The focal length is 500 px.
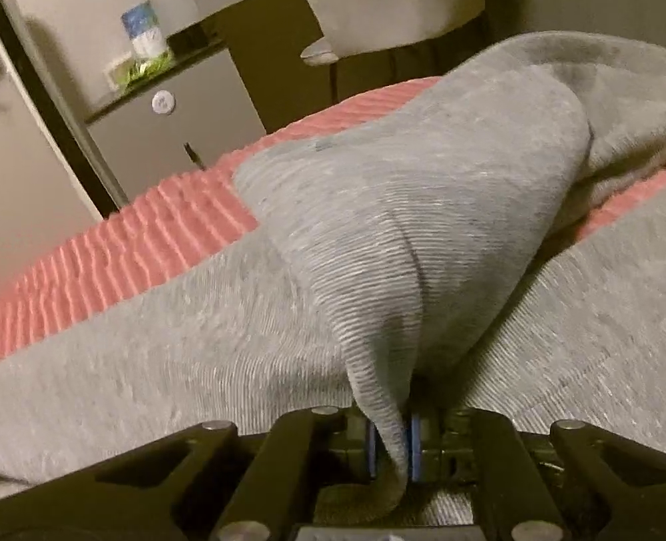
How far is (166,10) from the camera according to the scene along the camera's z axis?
3.496 ft

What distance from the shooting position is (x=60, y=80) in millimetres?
1308

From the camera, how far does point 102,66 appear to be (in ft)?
4.347

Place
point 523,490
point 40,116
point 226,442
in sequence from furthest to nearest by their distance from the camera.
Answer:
point 40,116, point 226,442, point 523,490

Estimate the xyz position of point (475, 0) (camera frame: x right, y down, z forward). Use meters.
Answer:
(0.297, -0.593, 0.945)

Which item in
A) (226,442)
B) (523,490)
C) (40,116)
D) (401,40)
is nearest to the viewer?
(523,490)

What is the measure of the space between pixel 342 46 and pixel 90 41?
832 millimetres

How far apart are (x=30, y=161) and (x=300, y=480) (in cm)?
180.8

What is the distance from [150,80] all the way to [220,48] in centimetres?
18.7

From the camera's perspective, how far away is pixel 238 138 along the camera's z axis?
119.6cm

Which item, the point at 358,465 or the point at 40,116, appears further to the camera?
the point at 40,116

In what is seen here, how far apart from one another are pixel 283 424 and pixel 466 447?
0.035 m

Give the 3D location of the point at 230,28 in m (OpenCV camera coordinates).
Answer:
(-0.261, -0.578, 1.088)

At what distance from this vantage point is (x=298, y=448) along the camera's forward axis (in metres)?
0.082

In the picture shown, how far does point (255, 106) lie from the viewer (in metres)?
1.185

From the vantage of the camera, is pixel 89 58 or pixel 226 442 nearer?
pixel 226 442

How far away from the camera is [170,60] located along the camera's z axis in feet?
3.876

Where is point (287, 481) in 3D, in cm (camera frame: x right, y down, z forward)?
(-0.7, 3.2, 7.0)

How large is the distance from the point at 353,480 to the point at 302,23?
1208 millimetres

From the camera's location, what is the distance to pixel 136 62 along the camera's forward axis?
1.295 m

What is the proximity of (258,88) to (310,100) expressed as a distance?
13.7cm

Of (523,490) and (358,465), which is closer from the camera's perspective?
(523,490)

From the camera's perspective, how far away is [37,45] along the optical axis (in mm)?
1236
